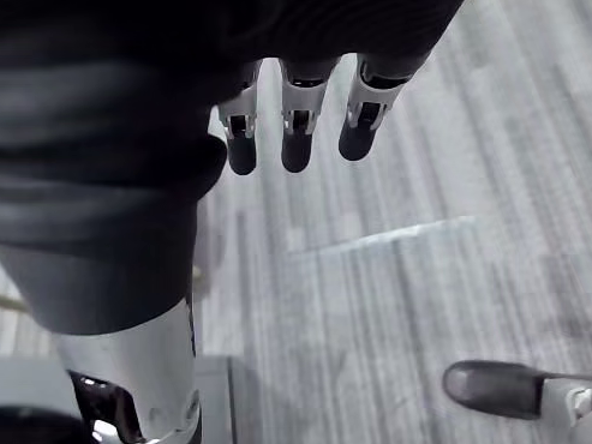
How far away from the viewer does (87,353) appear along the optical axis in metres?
0.07

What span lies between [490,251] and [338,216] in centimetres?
25.0

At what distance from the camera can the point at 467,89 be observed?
27.66 inches

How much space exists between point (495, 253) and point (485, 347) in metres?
0.14

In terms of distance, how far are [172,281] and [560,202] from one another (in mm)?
660

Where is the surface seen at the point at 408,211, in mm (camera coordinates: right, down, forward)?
(192, -16, 659)

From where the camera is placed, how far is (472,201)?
62.9 cm

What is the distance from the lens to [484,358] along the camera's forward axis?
0.54 metres

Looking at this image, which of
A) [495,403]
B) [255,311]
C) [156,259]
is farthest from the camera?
[255,311]

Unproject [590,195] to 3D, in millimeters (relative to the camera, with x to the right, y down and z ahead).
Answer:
(417, -36, 575)

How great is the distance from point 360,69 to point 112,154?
10.4cm

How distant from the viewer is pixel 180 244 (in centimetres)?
6.6

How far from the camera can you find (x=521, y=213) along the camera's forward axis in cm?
59.7

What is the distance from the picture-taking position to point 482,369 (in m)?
0.53

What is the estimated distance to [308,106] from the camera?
0.16 m

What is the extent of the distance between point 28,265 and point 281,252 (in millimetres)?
674

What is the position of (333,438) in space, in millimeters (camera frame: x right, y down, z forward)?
(59, 347, 568)

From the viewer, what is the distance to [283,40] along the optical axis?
0.230 feet

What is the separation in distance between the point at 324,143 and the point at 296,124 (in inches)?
24.49

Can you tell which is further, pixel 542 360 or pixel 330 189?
pixel 330 189

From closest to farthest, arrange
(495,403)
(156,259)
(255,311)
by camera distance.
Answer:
(156,259) → (495,403) → (255,311)

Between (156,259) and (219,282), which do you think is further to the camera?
(219,282)

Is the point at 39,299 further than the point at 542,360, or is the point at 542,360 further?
the point at 542,360
